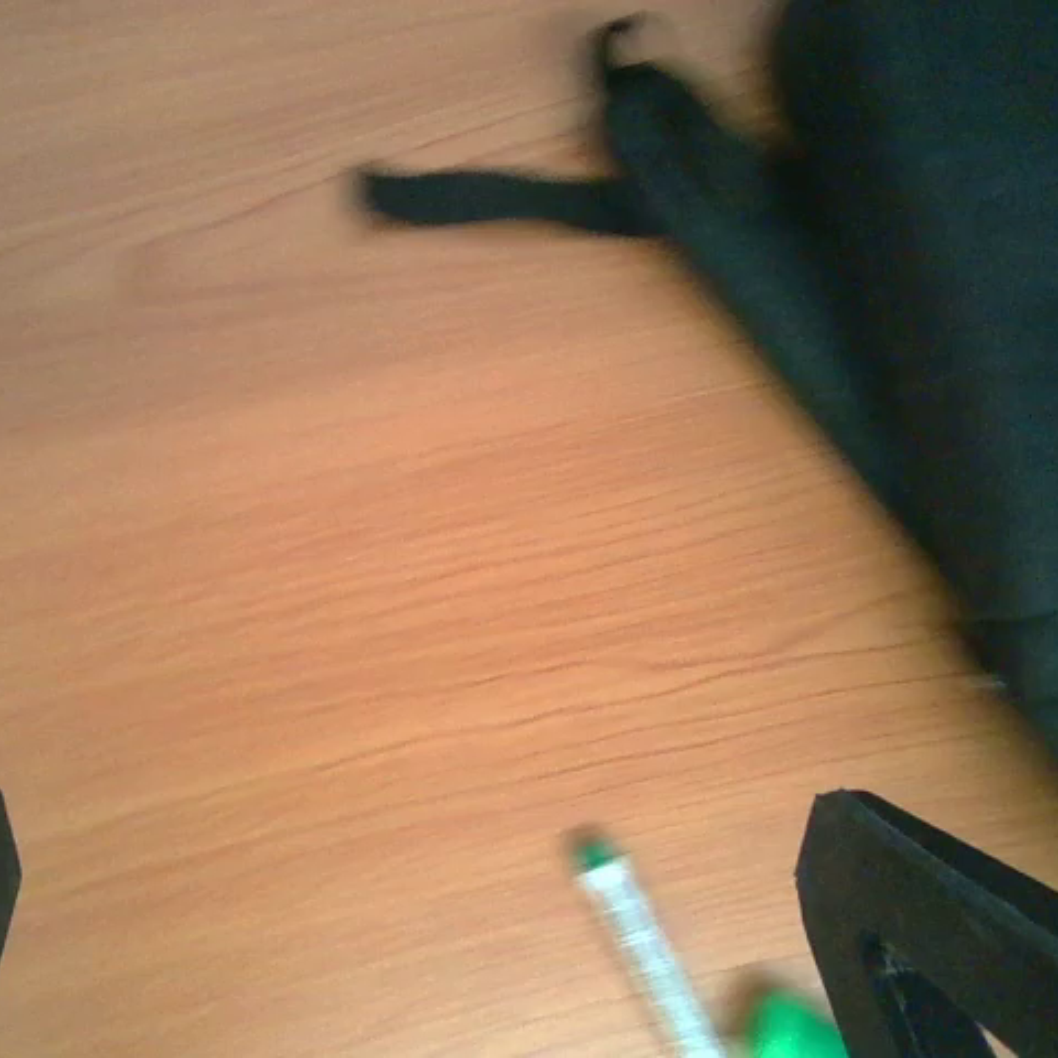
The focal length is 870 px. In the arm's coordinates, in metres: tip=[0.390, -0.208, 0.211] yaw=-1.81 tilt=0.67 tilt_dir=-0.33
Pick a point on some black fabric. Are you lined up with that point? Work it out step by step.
Black fabric: at (911, 258)
Spot straight below the gripper: (368, 774)
Gap right in the image ≈ 0.177 m
Gap up in the image ≈ 0.166 m
Image right, in the arm's axes = (cos(yaw), sin(yaw)) = (cos(-1.81), sin(-1.81)) = (-0.237, -0.972)
Image up, in the arm's axes = (-sin(yaw), cos(yaw)) = (0.972, -0.237)
Move = gap right × image right + gap up × image up = 0.177 × (-0.237, -0.972) + 0.166 × (0.972, -0.237) = (0.119, -0.211) m
New position = tip + move = (0.390, -0.208) + (0.119, -0.211) = (0.509, -0.419) m
Length of the move = √(0.119² + (-0.211)²) = 0.242 m
Lined up (within 0.02 m)? 0.242 ≥ 0.02, so no
